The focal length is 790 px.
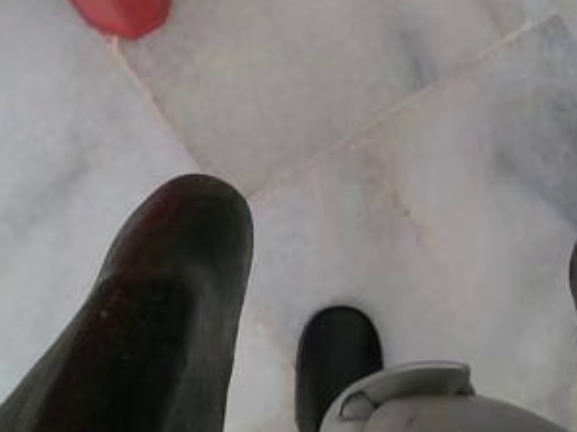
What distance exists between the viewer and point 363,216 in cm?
65.0

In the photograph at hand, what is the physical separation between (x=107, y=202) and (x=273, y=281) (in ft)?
0.495

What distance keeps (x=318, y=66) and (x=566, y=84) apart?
0.216m

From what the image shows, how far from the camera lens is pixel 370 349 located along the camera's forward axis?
24.29 inches

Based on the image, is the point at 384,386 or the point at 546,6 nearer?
the point at 384,386

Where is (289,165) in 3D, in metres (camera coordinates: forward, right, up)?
(0.654, 0.001, 0.043)

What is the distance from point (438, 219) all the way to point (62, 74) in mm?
335

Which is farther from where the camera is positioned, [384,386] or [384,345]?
[384,345]

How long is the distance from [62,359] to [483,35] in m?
0.647

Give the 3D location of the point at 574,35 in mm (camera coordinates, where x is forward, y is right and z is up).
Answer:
(662, 250, 158)

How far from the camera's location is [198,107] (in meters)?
0.660

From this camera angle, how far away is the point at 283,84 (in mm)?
661

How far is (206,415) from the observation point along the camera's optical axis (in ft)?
0.259

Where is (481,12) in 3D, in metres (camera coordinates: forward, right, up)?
(0.665, 0.167, 0.178)

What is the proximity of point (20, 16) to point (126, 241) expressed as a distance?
64.0 centimetres

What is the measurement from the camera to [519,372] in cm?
63.8

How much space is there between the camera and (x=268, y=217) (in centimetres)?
65.0

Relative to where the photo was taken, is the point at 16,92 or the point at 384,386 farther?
the point at 16,92

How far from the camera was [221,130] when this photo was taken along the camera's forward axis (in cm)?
65.8

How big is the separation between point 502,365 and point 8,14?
1.656ft

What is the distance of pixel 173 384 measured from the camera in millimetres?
66
